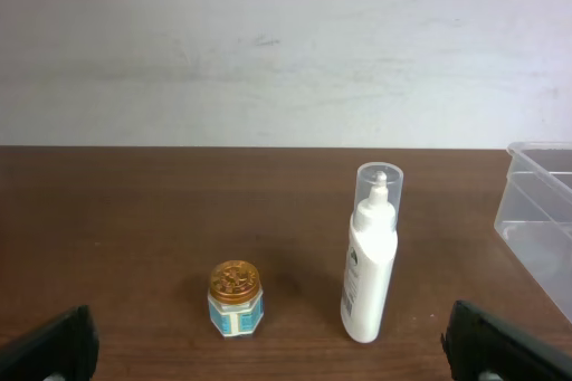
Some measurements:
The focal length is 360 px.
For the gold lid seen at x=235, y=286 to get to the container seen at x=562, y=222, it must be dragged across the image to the right.
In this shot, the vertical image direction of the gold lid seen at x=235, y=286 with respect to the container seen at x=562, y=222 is down.
